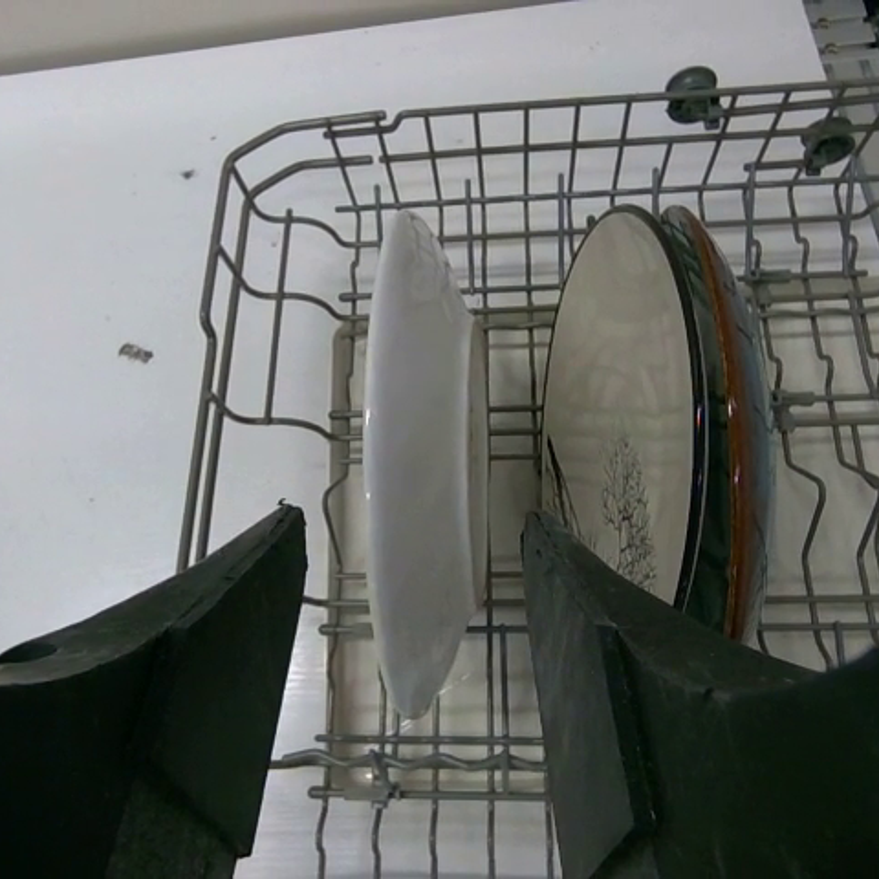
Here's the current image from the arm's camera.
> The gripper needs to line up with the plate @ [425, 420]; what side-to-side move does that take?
Approximately 0.1 cm to the right.
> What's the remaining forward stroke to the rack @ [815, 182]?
Roughly 33.5 cm.
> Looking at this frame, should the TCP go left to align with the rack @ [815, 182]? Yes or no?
No.
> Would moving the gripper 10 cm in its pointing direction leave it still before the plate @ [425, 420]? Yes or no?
No.
